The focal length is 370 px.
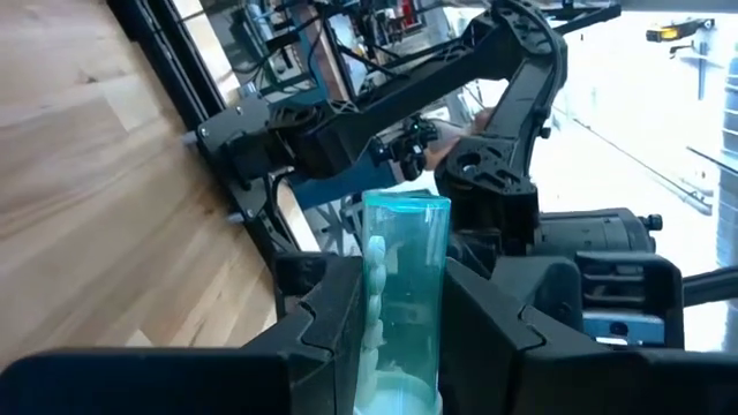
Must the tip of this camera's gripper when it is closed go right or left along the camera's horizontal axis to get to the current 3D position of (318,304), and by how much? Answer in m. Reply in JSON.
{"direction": "left", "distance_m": 0.020}

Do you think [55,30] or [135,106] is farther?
[135,106]

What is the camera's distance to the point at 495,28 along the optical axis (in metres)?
0.39

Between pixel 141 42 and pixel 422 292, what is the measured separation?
429 millimetres

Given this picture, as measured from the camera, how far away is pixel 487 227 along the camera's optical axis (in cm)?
24.5

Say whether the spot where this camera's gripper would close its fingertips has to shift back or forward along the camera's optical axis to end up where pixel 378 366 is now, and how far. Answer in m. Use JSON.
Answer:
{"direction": "back", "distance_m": 0.019}

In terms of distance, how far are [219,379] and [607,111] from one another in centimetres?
523.4

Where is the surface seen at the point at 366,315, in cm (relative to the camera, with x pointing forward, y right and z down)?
(9.0, -0.1, 2.5)

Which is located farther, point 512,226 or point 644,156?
point 644,156

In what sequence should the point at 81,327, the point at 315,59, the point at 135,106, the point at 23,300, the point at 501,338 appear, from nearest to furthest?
1. the point at 501,338
2. the point at 23,300
3. the point at 81,327
4. the point at 135,106
5. the point at 315,59

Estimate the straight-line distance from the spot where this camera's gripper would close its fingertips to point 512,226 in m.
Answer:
0.15

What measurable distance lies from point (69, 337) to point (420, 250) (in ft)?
0.88

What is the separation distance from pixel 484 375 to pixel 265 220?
0.44m

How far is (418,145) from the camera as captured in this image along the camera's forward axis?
162.5cm

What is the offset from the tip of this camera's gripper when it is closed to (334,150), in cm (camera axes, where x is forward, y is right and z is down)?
(31.6, -5.2, -8.7)

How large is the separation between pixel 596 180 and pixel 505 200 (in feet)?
15.01

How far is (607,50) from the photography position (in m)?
4.05

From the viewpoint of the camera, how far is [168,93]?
1.329ft

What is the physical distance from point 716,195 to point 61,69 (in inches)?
174.84

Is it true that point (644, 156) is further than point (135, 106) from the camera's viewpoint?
Yes

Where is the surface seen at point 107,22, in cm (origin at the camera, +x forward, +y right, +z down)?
(35.0, -24.9, -17.8)

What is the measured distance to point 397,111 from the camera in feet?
1.37

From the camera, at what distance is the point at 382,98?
16.23 inches

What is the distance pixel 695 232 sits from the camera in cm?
345.6

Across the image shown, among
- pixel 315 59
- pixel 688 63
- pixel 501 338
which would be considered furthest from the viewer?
pixel 688 63

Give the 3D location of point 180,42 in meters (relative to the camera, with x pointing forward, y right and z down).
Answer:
(0.426, -0.220, -0.194)

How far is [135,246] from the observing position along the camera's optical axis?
0.31 metres
